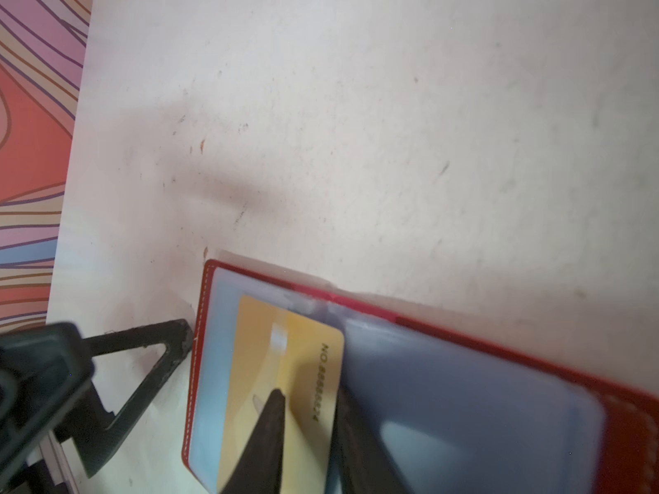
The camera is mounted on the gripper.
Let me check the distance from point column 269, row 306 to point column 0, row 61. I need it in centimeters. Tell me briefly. Around 47 cm.
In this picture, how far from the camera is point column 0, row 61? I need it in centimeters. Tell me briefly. Somewhere near 30 cm.
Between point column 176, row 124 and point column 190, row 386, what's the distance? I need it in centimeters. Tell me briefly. ~16 cm
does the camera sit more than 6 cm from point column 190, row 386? yes
